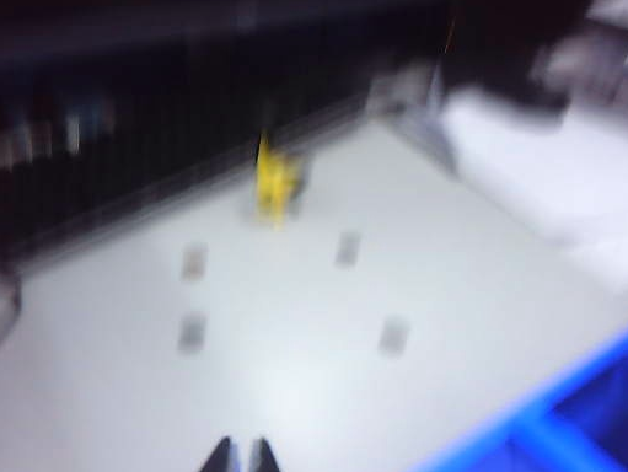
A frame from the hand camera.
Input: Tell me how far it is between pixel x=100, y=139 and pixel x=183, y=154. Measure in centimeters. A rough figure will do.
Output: It comes to 9 cm.
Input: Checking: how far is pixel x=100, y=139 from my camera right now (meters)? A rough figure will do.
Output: The camera is 0.52 m from pixel x=100, y=139.
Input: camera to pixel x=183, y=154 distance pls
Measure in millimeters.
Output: 510 mm from the camera.
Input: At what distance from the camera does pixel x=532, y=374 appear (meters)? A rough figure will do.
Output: 0.35 m.
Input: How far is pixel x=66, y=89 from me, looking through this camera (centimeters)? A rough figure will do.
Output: That's 60 cm.
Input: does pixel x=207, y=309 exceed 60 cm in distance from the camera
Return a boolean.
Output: False
